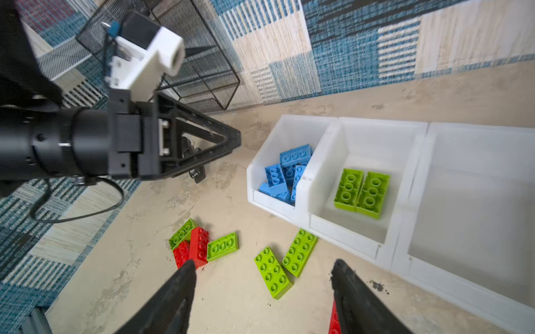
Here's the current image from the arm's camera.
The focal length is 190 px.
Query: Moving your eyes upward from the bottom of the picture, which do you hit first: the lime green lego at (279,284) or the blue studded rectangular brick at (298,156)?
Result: the lime green lego
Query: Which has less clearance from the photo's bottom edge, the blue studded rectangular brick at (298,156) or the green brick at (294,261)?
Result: the green brick
